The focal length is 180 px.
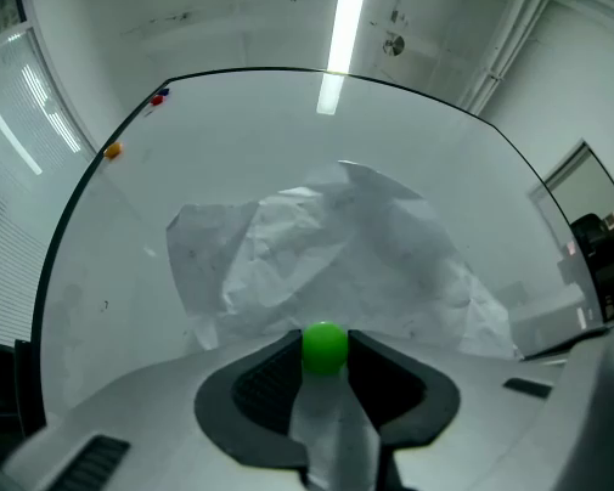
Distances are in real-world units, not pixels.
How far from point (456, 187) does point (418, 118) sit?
0.686ft

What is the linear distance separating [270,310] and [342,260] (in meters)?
0.060

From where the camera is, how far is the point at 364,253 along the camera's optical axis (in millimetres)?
134

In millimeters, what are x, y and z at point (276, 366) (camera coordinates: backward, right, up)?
(-80, -16, -59)

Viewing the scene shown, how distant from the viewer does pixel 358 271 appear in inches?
5.01

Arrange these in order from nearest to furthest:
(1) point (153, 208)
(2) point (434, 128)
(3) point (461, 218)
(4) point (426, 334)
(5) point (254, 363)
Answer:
(5) point (254, 363), (4) point (426, 334), (1) point (153, 208), (3) point (461, 218), (2) point (434, 128)

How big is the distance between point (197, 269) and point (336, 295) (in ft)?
0.313

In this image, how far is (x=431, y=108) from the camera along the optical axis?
0.345m

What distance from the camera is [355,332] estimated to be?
4.00 inches

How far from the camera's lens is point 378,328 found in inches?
4.34

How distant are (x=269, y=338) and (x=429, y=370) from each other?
0.082 meters

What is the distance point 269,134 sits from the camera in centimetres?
19.6

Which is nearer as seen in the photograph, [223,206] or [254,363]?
[254,363]

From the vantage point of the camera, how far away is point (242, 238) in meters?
0.131

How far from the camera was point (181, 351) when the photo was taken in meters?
0.094

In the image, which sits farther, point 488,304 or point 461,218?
point 461,218

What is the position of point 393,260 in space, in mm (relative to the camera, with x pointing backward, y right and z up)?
(-133, 67, -12)
